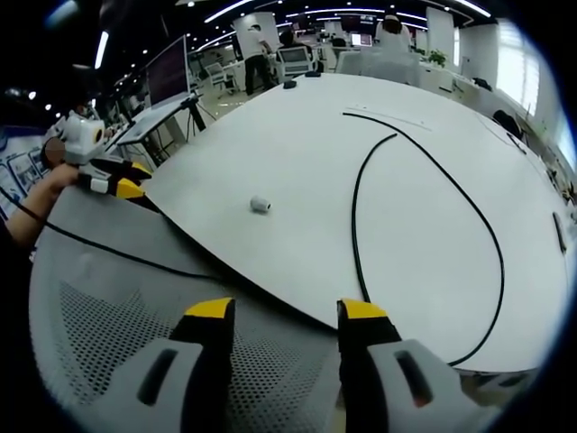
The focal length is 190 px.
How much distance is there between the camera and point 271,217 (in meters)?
0.30

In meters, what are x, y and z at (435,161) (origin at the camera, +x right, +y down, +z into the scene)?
(0.327, -0.128, 0.317)

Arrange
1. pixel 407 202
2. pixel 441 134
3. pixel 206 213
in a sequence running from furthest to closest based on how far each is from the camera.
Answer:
pixel 441 134 → pixel 206 213 → pixel 407 202

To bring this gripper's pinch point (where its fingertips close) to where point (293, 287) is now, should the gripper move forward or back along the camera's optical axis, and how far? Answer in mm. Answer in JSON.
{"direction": "forward", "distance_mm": 102}

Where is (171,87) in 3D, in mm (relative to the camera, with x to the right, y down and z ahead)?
(-430, -482, 479)

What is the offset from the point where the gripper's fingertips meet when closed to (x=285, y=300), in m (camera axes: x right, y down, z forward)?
(-0.008, 0.039, 0.093)

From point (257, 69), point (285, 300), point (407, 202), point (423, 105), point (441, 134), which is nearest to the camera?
point (285, 300)

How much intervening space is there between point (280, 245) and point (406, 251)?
0.18 m

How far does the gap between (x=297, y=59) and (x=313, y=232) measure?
115.15 inches

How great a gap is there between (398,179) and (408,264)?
6.49 inches

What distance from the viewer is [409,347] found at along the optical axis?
0.171 ft

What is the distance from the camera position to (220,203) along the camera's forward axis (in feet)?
1.12

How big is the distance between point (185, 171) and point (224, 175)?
149 millimetres

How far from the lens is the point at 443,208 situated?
24.7cm

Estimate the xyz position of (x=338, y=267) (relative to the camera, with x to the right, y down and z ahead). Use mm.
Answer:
(64, 62, 232)

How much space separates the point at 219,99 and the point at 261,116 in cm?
431.7

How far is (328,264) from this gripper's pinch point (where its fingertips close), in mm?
122

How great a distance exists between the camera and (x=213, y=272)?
0.27m

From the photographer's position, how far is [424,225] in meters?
0.24

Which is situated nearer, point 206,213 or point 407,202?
point 407,202

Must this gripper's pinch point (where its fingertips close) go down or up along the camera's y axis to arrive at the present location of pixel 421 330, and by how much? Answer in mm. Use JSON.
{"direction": "down", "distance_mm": 73}

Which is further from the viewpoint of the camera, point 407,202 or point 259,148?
point 259,148

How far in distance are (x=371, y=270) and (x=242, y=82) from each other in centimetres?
465.1

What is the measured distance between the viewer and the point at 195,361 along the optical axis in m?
0.05

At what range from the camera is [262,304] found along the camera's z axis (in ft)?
0.75

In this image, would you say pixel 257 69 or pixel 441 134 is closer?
pixel 441 134

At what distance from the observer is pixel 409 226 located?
0.801ft
